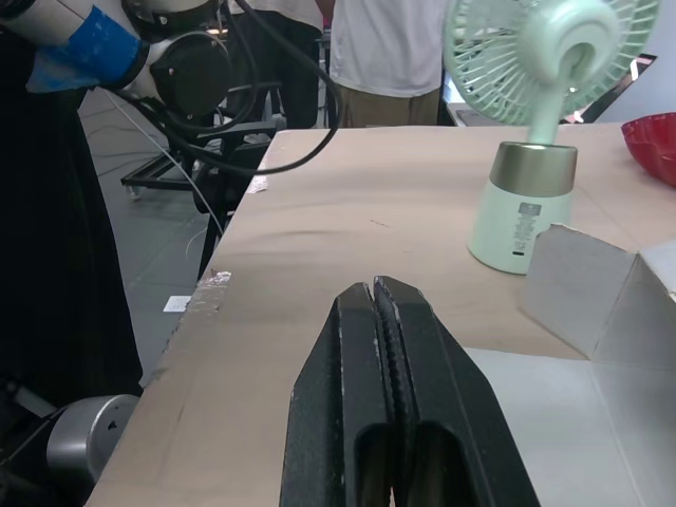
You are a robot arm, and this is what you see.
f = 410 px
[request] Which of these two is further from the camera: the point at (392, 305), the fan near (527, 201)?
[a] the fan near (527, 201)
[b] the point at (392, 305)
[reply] a
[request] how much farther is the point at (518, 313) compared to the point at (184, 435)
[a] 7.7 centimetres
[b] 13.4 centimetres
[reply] a
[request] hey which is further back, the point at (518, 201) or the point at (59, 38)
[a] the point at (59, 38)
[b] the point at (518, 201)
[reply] b
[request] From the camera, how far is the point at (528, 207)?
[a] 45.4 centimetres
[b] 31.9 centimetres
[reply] b
